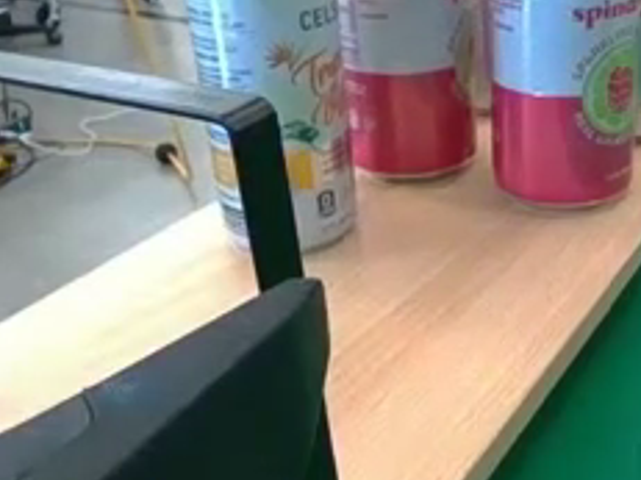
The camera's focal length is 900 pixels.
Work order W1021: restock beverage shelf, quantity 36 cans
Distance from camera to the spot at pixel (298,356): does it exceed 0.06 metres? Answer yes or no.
yes
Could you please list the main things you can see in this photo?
There are several drink cans on a light wooden surface, a black gripper-like part in front, and cables on a grey floor behind.
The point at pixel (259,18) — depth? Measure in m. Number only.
0.331
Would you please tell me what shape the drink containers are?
They are cylindrical.
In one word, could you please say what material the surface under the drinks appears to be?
Wood
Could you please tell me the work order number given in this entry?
W1021
